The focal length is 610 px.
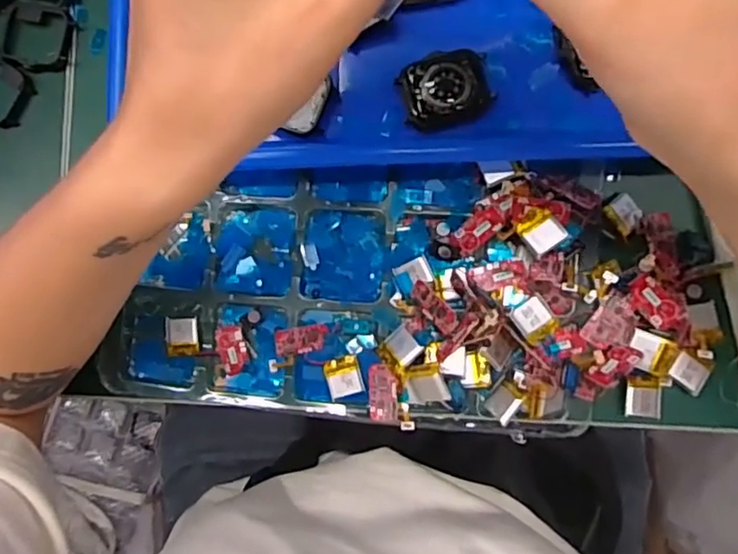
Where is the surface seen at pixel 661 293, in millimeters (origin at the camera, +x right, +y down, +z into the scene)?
(141, 7, 315)

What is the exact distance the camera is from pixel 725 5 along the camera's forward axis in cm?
15.8

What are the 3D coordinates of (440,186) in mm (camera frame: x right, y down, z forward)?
(38, -49, 333)

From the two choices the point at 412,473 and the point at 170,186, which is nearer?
the point at 170,186

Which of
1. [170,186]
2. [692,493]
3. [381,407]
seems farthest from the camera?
[692,493]

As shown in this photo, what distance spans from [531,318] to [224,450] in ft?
1.025

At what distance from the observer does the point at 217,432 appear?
0.516m

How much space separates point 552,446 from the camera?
439 mm

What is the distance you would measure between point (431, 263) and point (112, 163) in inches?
7.56

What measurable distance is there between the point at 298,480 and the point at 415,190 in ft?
0.671

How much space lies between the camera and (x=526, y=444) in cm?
44.1

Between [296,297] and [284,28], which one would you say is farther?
[296,297]

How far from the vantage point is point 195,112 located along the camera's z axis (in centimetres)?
15.9

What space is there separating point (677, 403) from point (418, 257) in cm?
15.3

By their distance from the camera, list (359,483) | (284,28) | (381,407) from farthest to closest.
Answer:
1. (359,483)
2. (381,407)
3. (284,28)

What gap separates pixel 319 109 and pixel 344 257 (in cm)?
8.0

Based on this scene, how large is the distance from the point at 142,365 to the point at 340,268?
0.128 m

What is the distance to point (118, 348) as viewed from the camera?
0.336m

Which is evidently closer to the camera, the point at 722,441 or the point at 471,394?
the point at 471,394

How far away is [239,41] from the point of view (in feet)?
0.495

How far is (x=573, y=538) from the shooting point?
42.8 centimetres

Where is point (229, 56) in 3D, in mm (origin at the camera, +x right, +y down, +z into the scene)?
(-36, -56, 152)

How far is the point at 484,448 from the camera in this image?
0.444 m
